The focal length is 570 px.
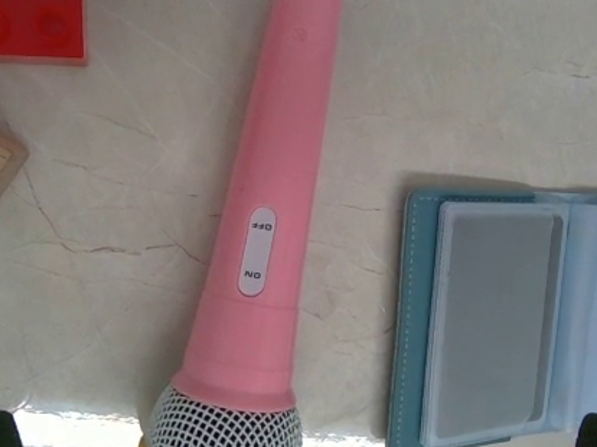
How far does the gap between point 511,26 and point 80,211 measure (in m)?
0.17

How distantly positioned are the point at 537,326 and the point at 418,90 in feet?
0.34

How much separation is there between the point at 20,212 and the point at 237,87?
8.0 centimetres

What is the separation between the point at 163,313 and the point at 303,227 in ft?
0.19

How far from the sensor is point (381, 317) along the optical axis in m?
0.22

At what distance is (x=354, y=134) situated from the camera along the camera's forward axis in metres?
0.20

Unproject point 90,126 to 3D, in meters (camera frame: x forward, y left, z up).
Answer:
(0.178, 0.066, 0.031)

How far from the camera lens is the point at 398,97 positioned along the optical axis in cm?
20.7

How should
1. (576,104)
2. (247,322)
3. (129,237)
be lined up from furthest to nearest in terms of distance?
(576,104) → (129,237) → (247,322)

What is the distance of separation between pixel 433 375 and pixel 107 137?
5.58 inches

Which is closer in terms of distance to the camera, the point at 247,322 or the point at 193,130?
the point at 247,322

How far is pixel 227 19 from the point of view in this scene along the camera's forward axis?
0.19 meters

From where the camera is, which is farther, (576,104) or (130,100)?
(576,104)

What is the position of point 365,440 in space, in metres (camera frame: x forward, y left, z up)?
(0.221, -0.026, -0.085)

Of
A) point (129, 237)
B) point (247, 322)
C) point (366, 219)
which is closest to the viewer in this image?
point (247, 322)

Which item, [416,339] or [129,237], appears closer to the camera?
[129,237]

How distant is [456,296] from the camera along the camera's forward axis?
20.8 centimetres

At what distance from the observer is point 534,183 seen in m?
0.23

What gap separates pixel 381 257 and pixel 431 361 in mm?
42

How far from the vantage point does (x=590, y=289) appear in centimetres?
22.9

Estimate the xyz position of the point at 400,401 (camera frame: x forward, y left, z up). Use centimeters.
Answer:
(21.2, -3.8, -6.7)

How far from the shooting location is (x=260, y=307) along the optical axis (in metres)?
0.17

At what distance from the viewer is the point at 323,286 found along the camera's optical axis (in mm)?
208
